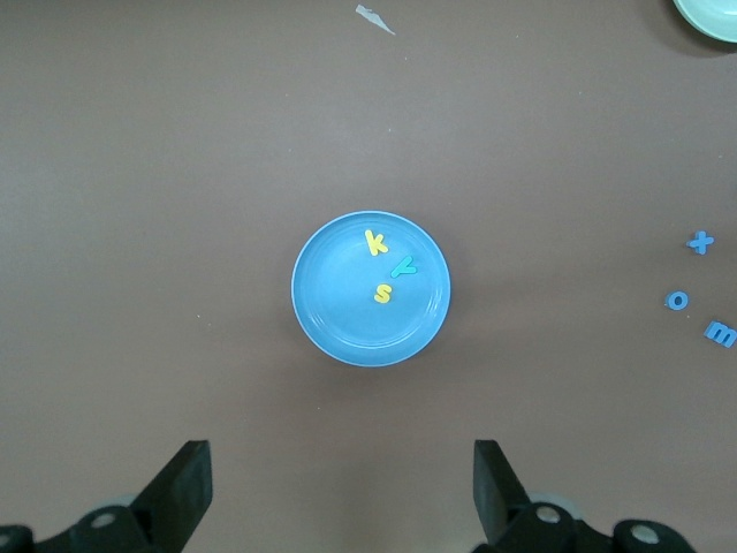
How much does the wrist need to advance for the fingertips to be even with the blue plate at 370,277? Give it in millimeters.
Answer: roughly 409 mm
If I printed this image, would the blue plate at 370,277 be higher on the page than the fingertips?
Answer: yes
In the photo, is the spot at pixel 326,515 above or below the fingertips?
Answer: below
